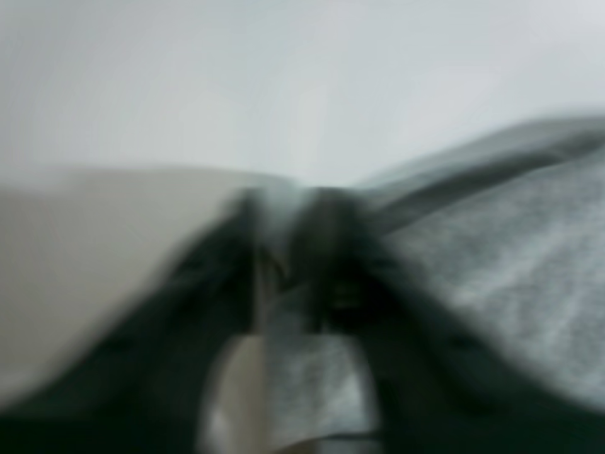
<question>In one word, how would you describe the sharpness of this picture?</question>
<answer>Blurry</answer>
<question>How far does the camera sit from the grey fabric at (x=546, y=266), in m? Just the number.</question>
<answer>0.128</answer>
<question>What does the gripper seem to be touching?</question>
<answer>Some grey fabric</answer>
<question>Depth reading at the surface at (x=117, y=130), in m? Just the number.</question>
<answer>0.129</answer>
<question>Please determine how far apart the surface at (x=336, y=159) and the grey fabric at (x=546, y=266) are. (in m) Just the number.</question>
<answer>0.087</answer>
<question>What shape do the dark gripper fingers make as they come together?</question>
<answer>They slant inward from the lower corners toward the middle, like an upside-down V.</answer>
<question>The surface at (x=553, y=137) and the surface at (x=117, y=130): distance, in m? Just the number.</question>
<answer>0.164</answer>
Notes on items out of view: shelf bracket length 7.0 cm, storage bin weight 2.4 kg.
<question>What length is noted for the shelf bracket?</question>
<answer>7.0 cm</answer>
